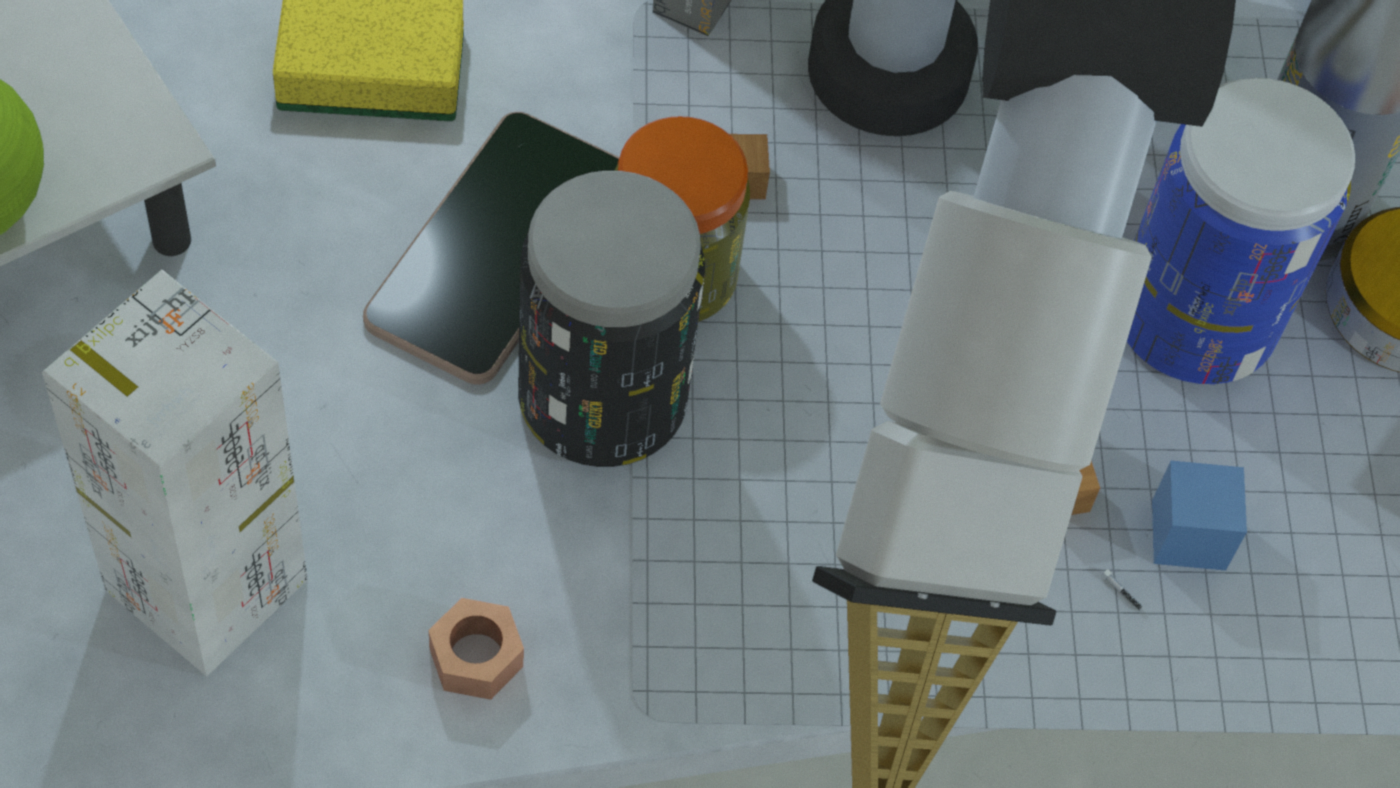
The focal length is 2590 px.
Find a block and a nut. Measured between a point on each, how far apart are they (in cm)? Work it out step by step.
Block: pixel (1199, 515), depth ≈ 121.4 cm
Nut: pixel (472, 623), depth ≈ 119.2 cm
Gap in the image plane ≈ 34.3 cm
Depth gap = 121.4 - 119.2 = 2.2 cm
Total distance = sqrt(gap in the image plane^2 + depth gap^2) = sqrt(34.3^2 + 2.2^2) = 34.4 cm
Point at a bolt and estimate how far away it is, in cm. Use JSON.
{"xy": [1121, 589], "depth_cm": 123.3}
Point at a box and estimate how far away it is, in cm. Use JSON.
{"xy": [182, 469], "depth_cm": 102.9}
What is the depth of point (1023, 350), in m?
0.837
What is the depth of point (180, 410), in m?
1.025
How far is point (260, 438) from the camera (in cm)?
107.1
